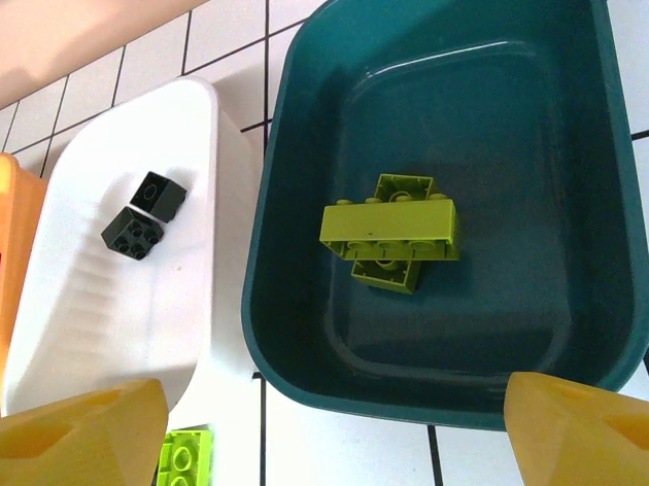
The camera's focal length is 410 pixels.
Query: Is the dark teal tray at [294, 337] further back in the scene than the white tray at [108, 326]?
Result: Nope
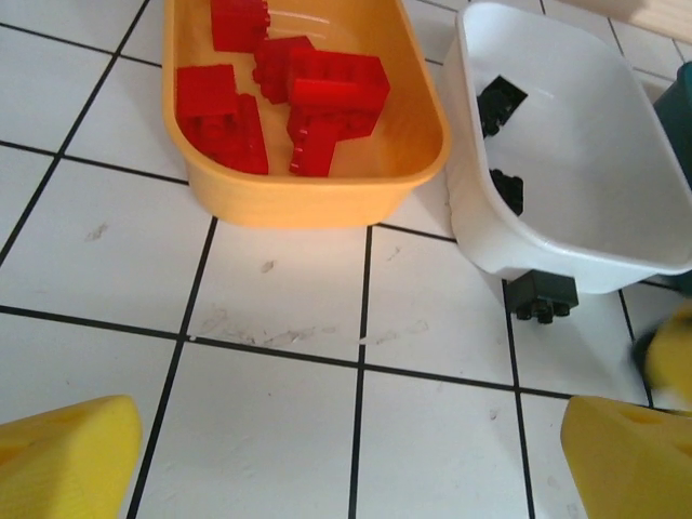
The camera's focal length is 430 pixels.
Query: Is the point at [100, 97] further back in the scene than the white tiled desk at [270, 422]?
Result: Yep
